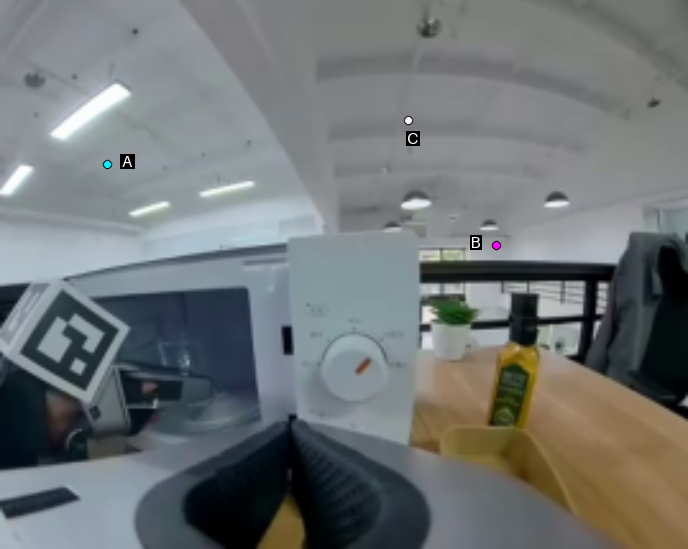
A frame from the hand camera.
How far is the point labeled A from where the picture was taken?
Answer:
around 10.6 feet
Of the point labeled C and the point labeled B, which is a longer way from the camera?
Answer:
the point labeled B
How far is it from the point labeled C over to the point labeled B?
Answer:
around 16.9 feet
